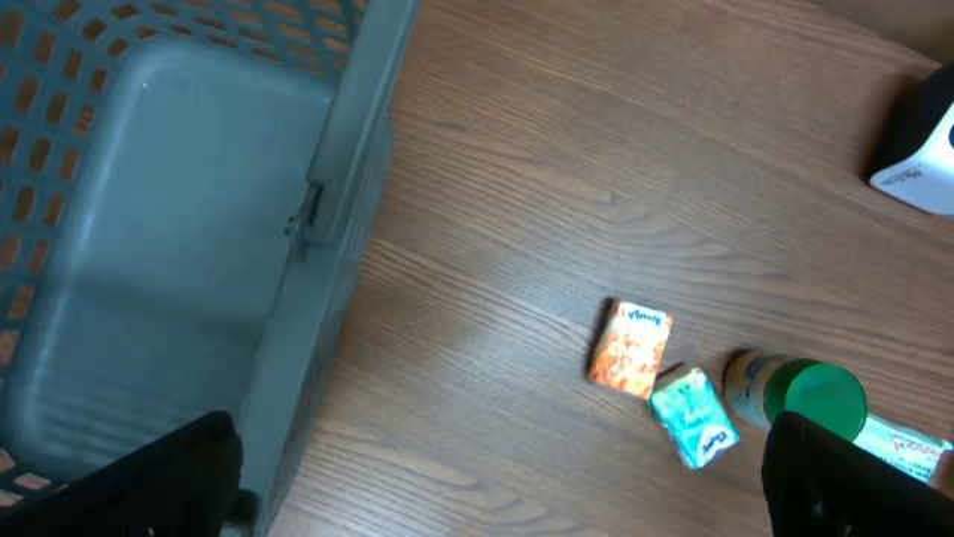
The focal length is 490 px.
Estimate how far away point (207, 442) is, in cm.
8.5
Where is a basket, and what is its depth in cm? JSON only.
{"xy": [197, 118], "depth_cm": 39.7}
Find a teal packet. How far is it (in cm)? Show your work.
Pixel: (687, 407)
Endpoints: (668, 373), (716, 455)
Apparent size = √((716 − 668)² + (455 − 373)²) = 95 px
Real size ≈ 7.9 cm
Depth = focal length × real size ÷ apparent size = 490 × 7.9 ÷ 95 = 40.7 cm
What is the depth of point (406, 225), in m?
0.433
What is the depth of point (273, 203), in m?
0.398
